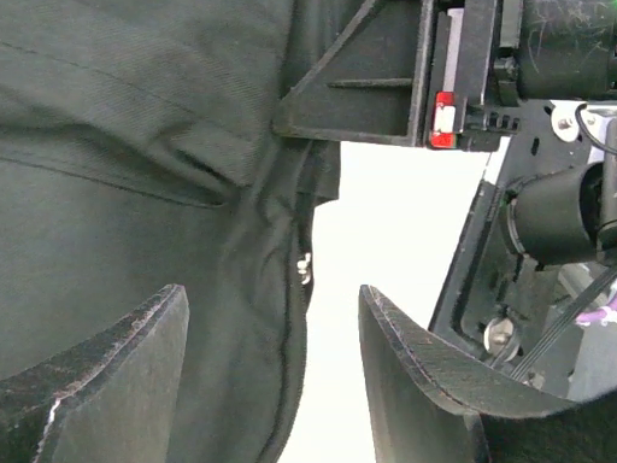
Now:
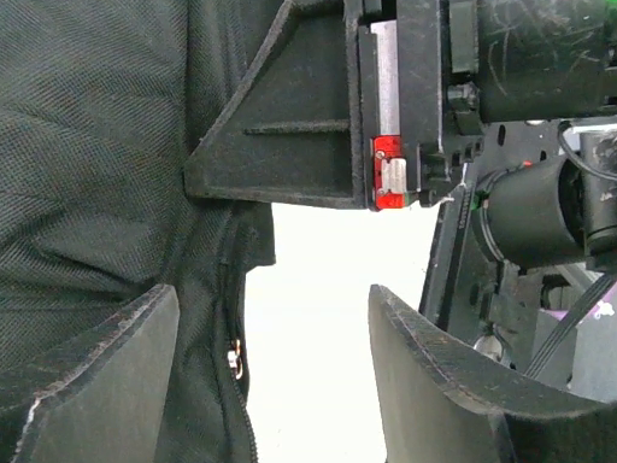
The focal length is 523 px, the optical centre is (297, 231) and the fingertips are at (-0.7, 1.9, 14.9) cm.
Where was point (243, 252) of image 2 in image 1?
[317, 182]
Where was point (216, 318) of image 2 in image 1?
[292, 233]
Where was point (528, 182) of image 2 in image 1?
[554, 185]
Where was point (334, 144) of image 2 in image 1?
[398, 98]
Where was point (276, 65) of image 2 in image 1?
[363, 33]
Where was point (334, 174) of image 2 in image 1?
[394, 121]
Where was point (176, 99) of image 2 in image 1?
[280, 52]
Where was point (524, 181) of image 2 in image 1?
[551, 184]
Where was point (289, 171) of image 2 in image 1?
[359, 118]
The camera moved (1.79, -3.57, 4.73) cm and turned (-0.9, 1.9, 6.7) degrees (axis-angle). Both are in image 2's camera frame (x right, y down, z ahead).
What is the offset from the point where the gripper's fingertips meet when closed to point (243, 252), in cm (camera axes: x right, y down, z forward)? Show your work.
Match in image 1: (317, 182)
Lens distortion: small
Without the rotation = (317, 182) rotated by (0.9, -1.9, -6.7) degrees = (293, 173)
Disparity in y = 173 − 252 = -79 px
Pixels from centre = 173 − 231 = -58 px
Depth = (focal length × move down − pixels from centre × move ahead) ÷ disparity = (523 × (-3.57) − (-58) × 4.73) ÷ (-79) = (-1867.11 − (-274.34)) ÷ (-79) = -1592.77 ÷ (-79) = 20.2 cm
Right of the camera = (x − centre x) × depth ÷ focal length = (243 − 297) × 20.2 ÷ 523 = -2.1 cm
Down from the camera = (y − centre y) × depth ÷ focal length = (252 − 231) × 20.2 ÷ 523 = 0.8 cm
Offset = (right, down, depth) − fingertips = (-2.1, 0.8, 20.2) − (-0.7, 1.9, 14.9) = (-1.4, -1.1, 5.3) cm
Would closing now pinch that exact spot? no
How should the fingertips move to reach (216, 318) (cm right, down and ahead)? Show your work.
Match in image 1: (292, 233)
Lens distortion: small
Without the rotation = (292, 233) rotated by (0.9, -1.9, -6.7) degrees = (274, 226)
Disparity in y = 226 − 318 = -92 px
Pixels from centre = 226 − 231 = -5 px
Depth = (focal length × move down − pixels from centre × move ahead) ÷ disparity = (523 × (-3.57) − (-5) × 4.73) ÷ (-92) = (-1867.11 − (-23.65)) ÷ (-92) = -1843.46 ÷ (-92) = 20.0 cm
Right of the camera = (x − centre x) × depth ÷ focal length = (216 − 297) × 20.0 ÷ 523 = -3.1 cm
Down from the camera = (y − centre y) × depth ÷ focal length = (318 − 231) × 20.0 ÷ 523 = 3.3 cm
Offset = (right, down, depth) − fingertips = (-3.1, 3.3, 20.0) − (-0.7, 1.9, 14.9) = (-2.4, 1.4, 5.1) cm
Would closing now pinch that exact spot? no
